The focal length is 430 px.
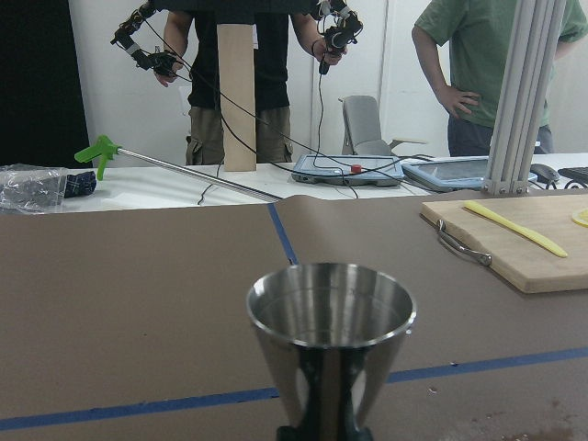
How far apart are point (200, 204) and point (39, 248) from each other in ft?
1.588

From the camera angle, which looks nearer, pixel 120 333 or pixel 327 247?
pixel 120 333

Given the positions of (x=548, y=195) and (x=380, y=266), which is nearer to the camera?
(x=380, y=266)

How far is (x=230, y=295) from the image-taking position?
413 millimetres

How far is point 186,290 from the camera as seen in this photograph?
16.53 inches

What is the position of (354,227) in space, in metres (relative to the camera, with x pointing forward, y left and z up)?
(0.576, -0.081, -0.006)

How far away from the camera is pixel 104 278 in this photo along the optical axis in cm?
43.9

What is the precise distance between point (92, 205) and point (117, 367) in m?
0.735

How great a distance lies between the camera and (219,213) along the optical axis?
2.035 ft

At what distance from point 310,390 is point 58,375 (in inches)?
9.24

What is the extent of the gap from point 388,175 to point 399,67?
1668 mm

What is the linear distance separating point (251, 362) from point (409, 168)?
3.153 feet

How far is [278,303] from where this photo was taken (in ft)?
0.650

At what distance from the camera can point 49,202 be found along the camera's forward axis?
0.889 metres

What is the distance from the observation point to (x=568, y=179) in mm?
1207

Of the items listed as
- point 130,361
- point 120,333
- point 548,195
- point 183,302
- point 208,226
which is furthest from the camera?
point 548,195

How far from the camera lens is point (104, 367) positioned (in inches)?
12.48

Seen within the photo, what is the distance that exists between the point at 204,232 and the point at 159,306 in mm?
173

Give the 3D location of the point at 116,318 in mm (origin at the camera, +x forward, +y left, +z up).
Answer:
(376, 157, -84)

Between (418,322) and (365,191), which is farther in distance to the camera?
(365,191)

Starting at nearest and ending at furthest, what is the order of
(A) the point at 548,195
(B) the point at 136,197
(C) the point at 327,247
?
(C) the point at 327,247
(A) the point at 548,195
(B) the point at 136,197

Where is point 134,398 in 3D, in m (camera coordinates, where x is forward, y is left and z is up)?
(0.290, 0.108, -0.119)

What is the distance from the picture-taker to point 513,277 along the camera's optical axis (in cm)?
43.2
